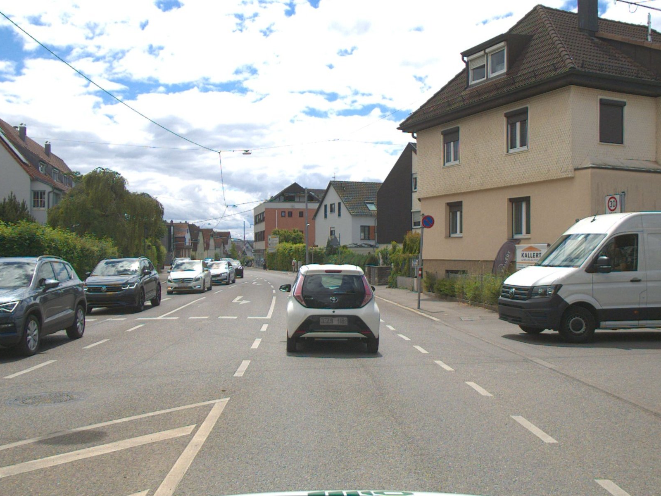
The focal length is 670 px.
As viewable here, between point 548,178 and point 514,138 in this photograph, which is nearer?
point 548,178

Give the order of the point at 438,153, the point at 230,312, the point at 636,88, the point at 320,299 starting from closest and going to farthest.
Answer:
the point at 320,299, the point at 230,312, the point at 636,88, the point at 438,153

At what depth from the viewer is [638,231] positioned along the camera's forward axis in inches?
527

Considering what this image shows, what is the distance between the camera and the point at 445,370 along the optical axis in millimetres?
9250

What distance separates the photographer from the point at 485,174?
25049 millimetres

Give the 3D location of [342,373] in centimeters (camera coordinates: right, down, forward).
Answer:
(16, 159, 892)

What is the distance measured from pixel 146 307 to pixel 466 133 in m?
13.6

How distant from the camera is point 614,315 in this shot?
43.0ft

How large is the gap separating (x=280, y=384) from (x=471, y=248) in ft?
62.2

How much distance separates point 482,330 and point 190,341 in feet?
21.9

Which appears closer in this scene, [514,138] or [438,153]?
[514,138]

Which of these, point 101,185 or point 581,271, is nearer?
point 581,271

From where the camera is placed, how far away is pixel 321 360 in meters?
10.3

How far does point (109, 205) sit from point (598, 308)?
38.1 m

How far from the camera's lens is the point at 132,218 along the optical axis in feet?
151

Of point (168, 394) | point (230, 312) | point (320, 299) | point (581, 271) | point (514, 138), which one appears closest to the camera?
point (168, 394)

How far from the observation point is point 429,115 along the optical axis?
91.6 ft

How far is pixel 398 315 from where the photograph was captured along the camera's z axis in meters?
19.4

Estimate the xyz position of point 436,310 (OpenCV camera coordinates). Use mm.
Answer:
(3289, 1831, 20678)

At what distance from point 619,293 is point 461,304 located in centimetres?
927

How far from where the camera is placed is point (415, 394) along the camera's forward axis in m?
7.50

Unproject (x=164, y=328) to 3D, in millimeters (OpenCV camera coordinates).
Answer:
(-3748, 1732, 15010)

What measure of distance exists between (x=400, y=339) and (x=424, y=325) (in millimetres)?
3624
